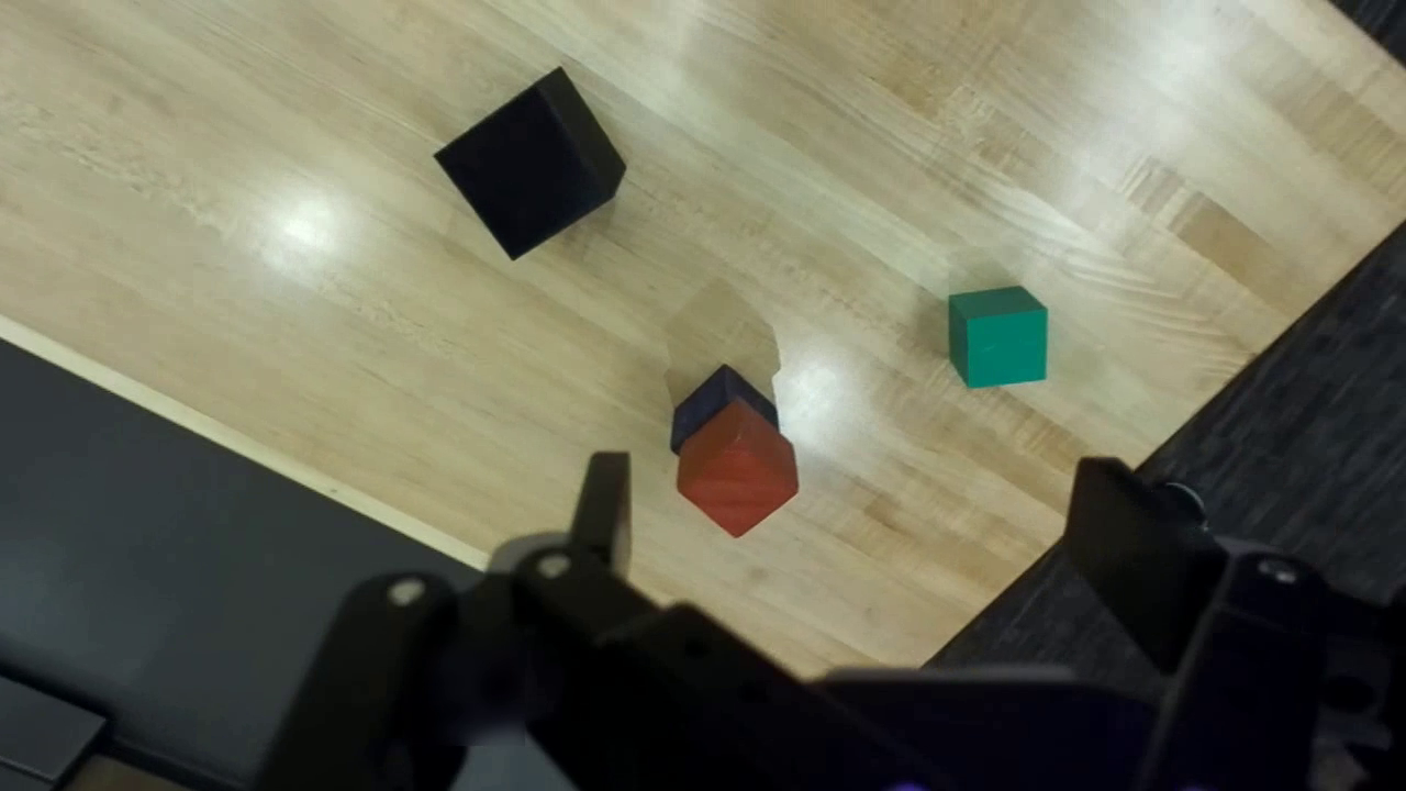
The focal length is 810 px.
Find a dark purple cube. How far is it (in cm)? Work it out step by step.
Position in the image: (701, 414)
Edge pixels: (673, 418), (760, 392)
Size in pixels = sqrt((760 - 673)^2 + (418 - 392)^2) = 91 px
Actual size ≈ 5.9 cm
Distance from the camera = focal length * actual size / size in pixels = 810 * 5.9 / 91 = 52.5 cm
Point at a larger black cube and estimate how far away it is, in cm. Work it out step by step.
Position in the image: (529, 173)
Edge pixels: (496, 110), (576, 222)
Size in pixels = sqrt((576 - 496)^2 + (222 - 110)^2) = 138 px
Actual size ≈ 6.5 cm
Distance from the camera = focal length * actual size / size in pixels = 810 * 6.5 / 138 = 38.2 cm
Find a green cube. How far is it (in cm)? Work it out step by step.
Position in the image: (1007, 346)
Edge pixels: (994, 289), (1003, 385)
Size in pixels = sqrt((1003 - 994)^2 + (385 - 289)^2) = 96 px
Actual size ≈ 5.9 cm
Distance from the camera = focal length * actual size / size in pixels = 810 * 5.9 / 96 = 49.8 cm
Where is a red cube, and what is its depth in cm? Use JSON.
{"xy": [736, 469], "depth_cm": 44.4}
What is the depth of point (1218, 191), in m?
0.461
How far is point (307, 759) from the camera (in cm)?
7.9
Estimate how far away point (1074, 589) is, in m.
1.642
